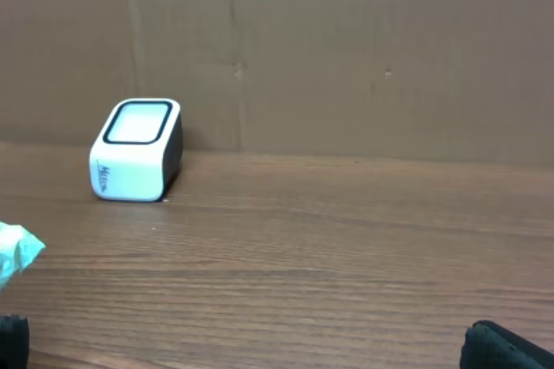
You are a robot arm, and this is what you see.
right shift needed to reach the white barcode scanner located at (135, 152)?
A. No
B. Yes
A
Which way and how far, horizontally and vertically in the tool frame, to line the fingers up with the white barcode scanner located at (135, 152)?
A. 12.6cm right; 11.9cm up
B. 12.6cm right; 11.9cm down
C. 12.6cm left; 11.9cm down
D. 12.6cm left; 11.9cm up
C
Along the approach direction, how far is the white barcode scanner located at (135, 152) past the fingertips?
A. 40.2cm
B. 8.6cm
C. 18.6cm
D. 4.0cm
A
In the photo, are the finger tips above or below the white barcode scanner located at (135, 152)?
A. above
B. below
B
